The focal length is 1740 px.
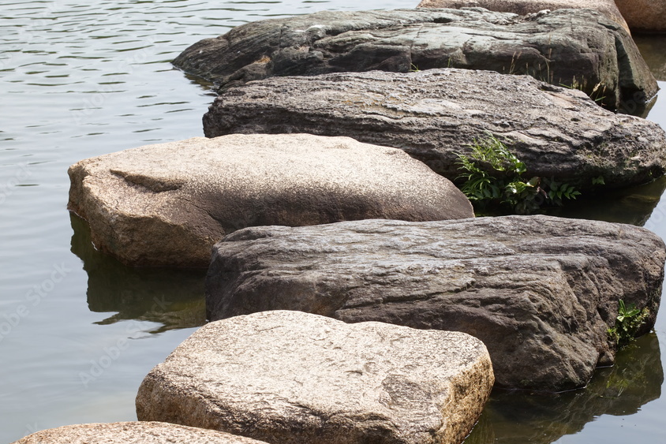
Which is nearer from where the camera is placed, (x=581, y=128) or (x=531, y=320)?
(x=531, y=320)

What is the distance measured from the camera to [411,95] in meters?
15.8

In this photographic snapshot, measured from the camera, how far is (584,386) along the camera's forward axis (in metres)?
9.67

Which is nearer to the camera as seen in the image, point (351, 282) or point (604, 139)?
point (351, 282)

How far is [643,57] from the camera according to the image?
22882mm

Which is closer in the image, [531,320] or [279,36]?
[531,320]

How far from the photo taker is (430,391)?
8.00 m

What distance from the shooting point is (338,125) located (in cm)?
1530

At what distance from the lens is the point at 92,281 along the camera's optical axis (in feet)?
41.9

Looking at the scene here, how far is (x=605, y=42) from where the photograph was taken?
60.3 feet

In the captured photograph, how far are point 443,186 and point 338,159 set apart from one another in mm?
853

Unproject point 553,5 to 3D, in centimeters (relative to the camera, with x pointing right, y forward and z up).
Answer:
(279, 2201, 273)

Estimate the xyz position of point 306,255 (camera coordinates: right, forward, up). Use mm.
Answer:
(-160, 10548, -205)

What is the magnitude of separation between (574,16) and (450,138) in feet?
17.6

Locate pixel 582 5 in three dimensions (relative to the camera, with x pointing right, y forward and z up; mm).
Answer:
(3166, 22078, 2741)

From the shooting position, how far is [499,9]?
74.3 ft

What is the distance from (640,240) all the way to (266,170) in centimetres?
333

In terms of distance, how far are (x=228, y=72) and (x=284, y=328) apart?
12.8 metres

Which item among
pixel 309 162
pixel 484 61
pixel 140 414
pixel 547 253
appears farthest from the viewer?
pixel 484 61

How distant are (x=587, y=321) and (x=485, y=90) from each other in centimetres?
646

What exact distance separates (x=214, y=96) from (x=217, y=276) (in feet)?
32.5

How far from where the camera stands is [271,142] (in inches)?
562

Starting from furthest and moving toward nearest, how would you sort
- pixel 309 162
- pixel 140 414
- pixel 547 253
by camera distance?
pixel 309 162 > pixel 547 253 > pixel 140 414
